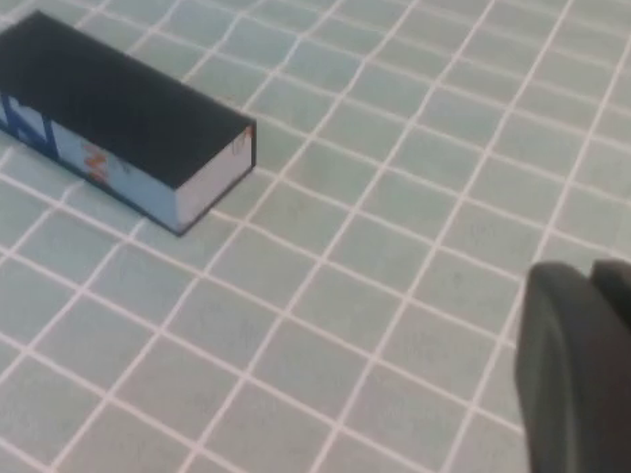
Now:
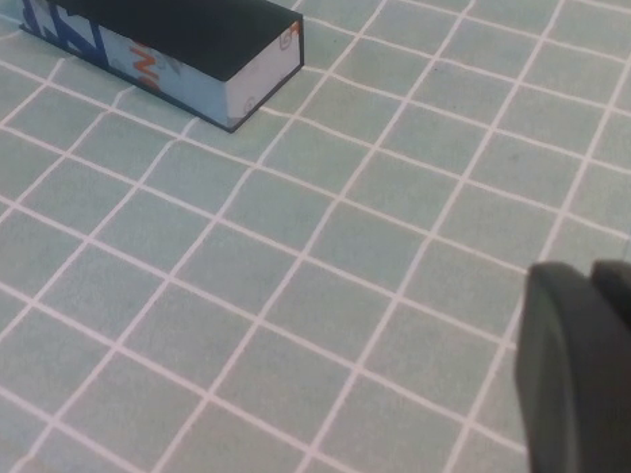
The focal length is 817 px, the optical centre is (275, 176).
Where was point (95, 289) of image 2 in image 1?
[31, 407]
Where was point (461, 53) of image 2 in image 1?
[409, 162]
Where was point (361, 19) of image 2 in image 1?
[313, 120]
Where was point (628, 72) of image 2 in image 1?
[568, 192]
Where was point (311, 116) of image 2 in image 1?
[260, 223]
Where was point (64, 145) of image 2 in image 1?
[7, 243]
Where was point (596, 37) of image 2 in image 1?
[538, 153]
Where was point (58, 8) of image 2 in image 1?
[10, 98]
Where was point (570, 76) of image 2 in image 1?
[513, 193]
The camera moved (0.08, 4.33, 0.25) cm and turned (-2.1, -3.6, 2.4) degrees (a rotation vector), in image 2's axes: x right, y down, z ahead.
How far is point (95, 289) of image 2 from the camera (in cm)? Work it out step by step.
Same point in image 1: (31, 407)
Lens distortion: small
With the camera's turn undone = (31, 407) rotated by (2.1, 3.6, -2.4) degrees = (97, 380)
Parallax in y = 380 − 289 = 91 px
Pixels from centre = 380 − 176 = 204 px
Depth = (focal length × move down − pixels from centre × move ahead) / parallax = (817 × 4.33 − 204 × 0.25) / 91 = (3537.61 − 51) / 91 = 3486.61 / 91 = 38.3 cm
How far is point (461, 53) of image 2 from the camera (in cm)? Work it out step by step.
Same point in image 1: (409, 162)
Lens distortion: small
With the camera's turn undone = (409, 162) rotated by (2.1, 3.6, -2.4) degrees = (461, 125)
Parallax in y = 125 − 53 = 72 px
Pixels from centre = 125 − 176 = -51 px
Depth = (focal length × move down − pixels from centre × move ahead) / parallax = (817 × 4.33 − (-51) × 0.25) / 72 = (3537.61 − (-12.75)) / 72 = 3550.36 / 72 = 49.3 cm
